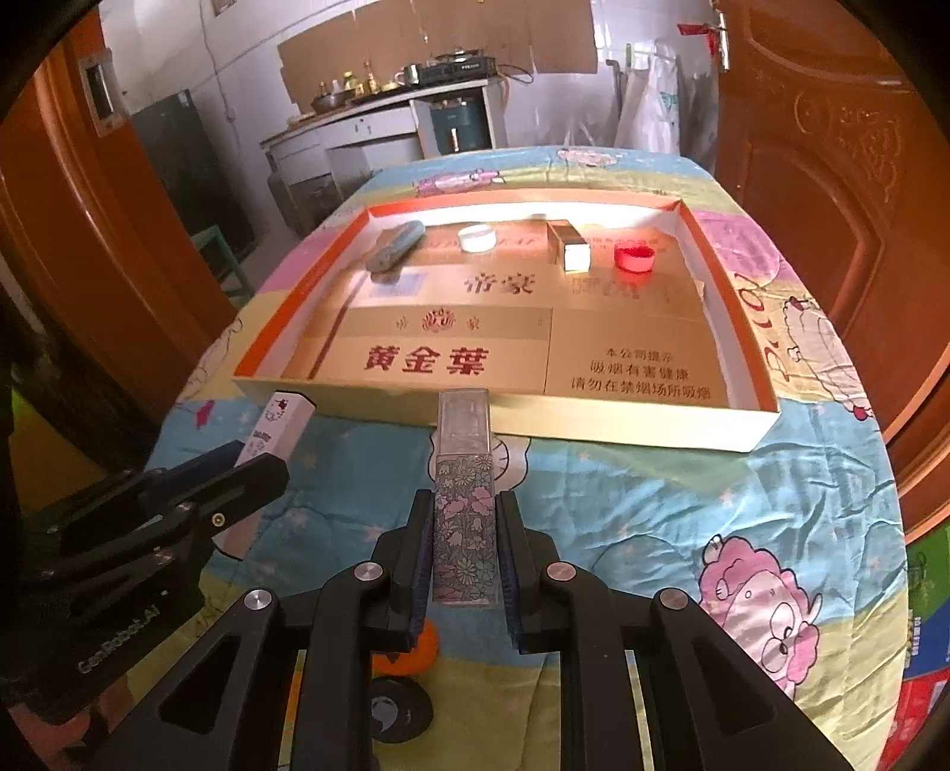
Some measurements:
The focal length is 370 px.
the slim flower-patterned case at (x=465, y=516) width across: 0.8in
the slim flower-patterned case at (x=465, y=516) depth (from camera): 4.4in
